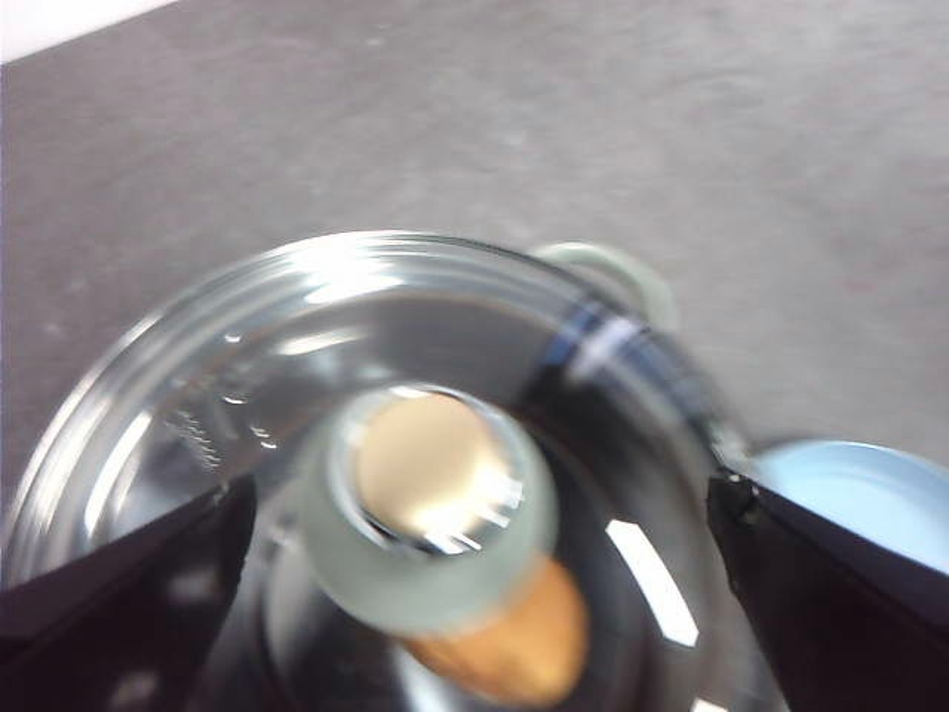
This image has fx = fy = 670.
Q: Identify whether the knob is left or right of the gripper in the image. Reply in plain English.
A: It's left for the knob.
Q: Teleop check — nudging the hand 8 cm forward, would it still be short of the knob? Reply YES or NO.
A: NO
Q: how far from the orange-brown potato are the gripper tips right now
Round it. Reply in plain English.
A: About 13 cm straight-line.
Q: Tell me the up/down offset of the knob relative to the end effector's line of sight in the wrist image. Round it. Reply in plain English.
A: Move 2 cm down.
